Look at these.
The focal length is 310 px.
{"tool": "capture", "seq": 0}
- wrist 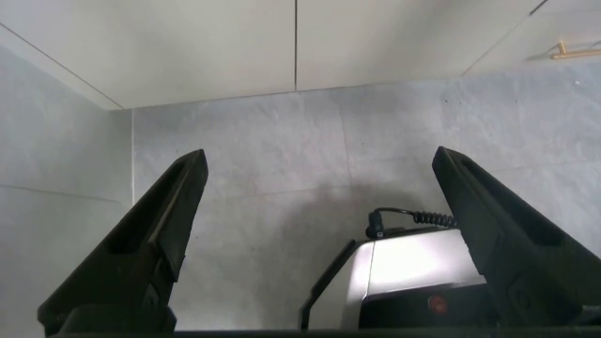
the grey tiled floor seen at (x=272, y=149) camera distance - 31.8 inches
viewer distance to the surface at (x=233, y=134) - 31.8 inches
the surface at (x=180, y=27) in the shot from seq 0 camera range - 18.0 inches
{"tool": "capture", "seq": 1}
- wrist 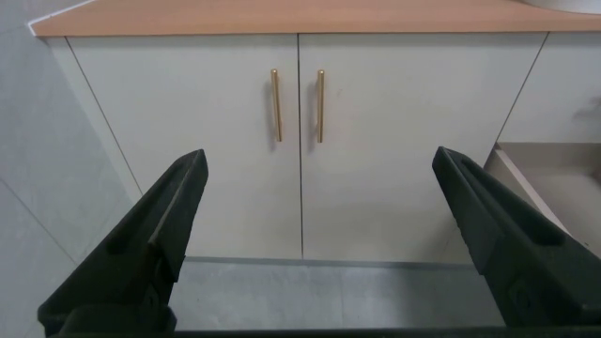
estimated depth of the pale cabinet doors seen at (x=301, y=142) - 25.5 inches
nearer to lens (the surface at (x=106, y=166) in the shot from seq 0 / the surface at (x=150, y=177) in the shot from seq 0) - The surface at (x=106, y=166) in the shot from seq 0
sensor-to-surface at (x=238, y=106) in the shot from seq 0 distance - 32.1 inches
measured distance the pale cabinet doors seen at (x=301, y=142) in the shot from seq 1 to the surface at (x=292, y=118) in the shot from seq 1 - 2.4 inches
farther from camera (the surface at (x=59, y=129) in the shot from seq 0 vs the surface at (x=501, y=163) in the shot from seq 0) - The surface at (x=501, y=163) in the shot from seq 0
